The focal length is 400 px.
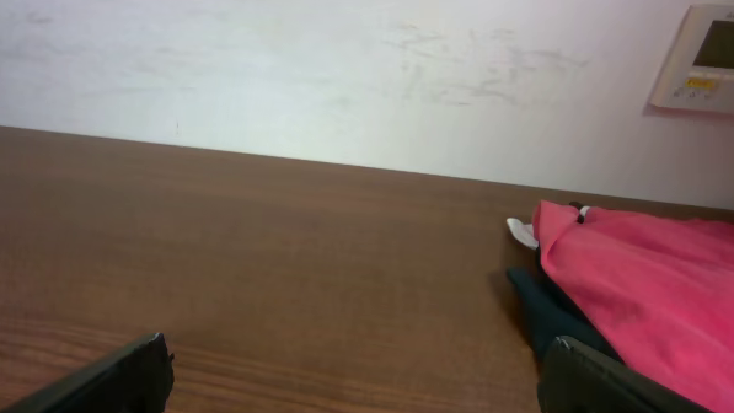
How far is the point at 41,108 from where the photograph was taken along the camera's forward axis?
621 millimetres

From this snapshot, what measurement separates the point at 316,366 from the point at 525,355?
16.8 centimetres

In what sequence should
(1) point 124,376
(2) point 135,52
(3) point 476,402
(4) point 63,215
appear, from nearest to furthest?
(1) point 124,376, (3) point 476,402, (4) point 63,215, (2) point 135,52

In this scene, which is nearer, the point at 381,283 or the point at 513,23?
the point at 381,283

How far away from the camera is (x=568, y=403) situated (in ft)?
0.282

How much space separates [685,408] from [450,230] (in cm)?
42.7

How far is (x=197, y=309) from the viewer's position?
0.335 m

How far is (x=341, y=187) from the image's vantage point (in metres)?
0.560

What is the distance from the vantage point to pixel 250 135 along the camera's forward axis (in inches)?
24.45

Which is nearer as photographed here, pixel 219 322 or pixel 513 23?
pixel 219 322

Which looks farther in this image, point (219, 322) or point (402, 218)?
point (402, 218)

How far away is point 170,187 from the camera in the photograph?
517mm

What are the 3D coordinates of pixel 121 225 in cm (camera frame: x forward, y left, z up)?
(43.4, 27.3, -2.1)

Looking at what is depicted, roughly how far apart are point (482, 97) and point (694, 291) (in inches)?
14.12

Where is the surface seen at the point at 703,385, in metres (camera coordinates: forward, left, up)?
(0.241, -0.201, -0.107)

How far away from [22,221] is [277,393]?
36.6 centimetres

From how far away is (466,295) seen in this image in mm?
384

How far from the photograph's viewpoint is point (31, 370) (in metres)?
0.270

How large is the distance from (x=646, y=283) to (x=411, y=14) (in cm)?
41.9

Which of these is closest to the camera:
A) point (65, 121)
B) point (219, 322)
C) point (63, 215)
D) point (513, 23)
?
point (219, 322)

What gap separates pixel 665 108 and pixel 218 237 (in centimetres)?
62.3

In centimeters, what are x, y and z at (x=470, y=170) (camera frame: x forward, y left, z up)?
(62.6, -16.0, 5.6)

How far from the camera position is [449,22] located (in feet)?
1.766
